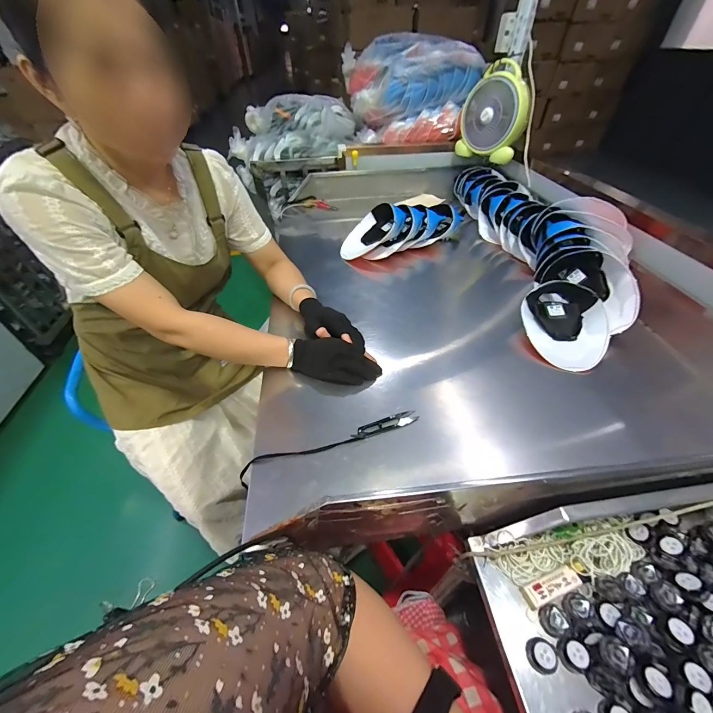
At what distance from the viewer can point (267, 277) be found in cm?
76.7

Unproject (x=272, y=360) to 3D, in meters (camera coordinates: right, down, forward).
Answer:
(-0.153, 0.006, 0.574)

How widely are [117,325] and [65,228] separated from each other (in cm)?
23.4

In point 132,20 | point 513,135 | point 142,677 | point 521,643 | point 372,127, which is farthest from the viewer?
point 372,127

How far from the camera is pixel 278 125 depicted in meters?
1.239

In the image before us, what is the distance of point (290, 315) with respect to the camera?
772mm

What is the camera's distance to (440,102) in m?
1.135

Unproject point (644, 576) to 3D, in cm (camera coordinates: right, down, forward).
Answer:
(33.0, 25.3, 36.4)

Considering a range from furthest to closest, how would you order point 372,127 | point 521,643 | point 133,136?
point 372,127 > point 133,136 > point 521,643

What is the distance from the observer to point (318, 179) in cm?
117.2

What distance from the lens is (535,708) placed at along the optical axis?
30.8 centimetres

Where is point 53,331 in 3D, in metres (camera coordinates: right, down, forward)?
(-1.562, -0.127, 1.630)

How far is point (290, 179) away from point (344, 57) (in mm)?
604

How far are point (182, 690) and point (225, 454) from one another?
679 mm

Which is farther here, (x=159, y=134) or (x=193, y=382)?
(x=193, y=382)

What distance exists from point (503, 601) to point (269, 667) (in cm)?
31.8

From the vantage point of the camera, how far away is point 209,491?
2.281 ft

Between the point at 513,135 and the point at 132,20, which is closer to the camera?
the point at 132,20

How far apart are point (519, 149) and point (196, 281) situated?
105.0cm

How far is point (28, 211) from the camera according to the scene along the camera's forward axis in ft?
1.409

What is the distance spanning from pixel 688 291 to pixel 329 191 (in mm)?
1072

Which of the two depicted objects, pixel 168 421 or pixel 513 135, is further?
pixel 513 135

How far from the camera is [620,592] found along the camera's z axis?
0.347 meters
